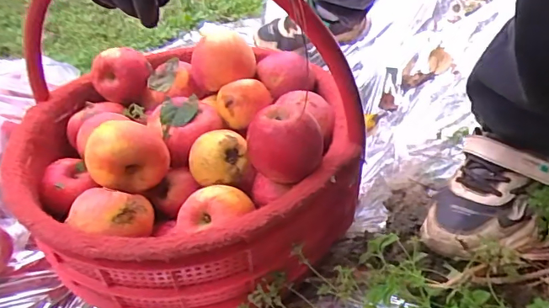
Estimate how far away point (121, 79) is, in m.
0.574
